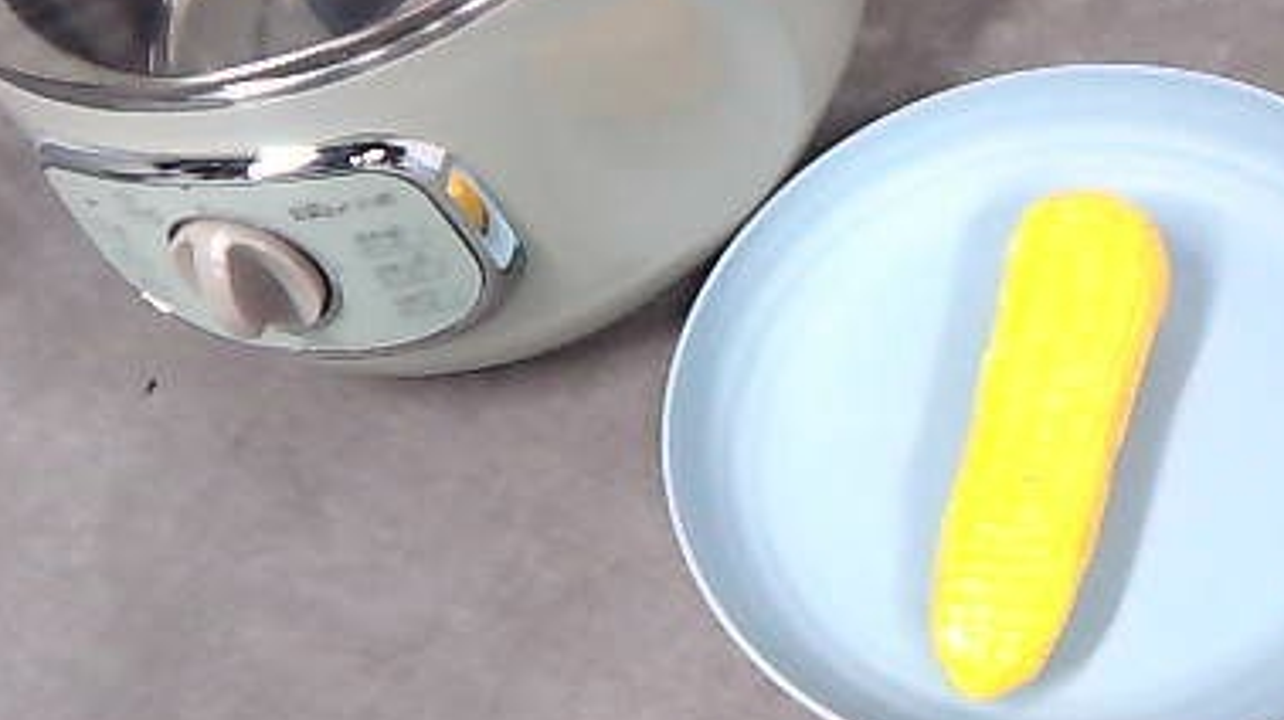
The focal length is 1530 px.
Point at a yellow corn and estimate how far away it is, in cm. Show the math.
Pixel: (1081, 303)
Edge pixels: (985, 697), (1106, 195)
Apparent size = sqrt((1106 - 985)^2 + (697 - 195)^2) = 516 px
True size: about 12.8 cm
Depth = focal length * true size / apparent size = 1530 * 12.8 / 516 = 38.0 cm
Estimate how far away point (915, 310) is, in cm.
41.9
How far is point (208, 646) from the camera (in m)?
0.441
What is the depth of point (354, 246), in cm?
36.7
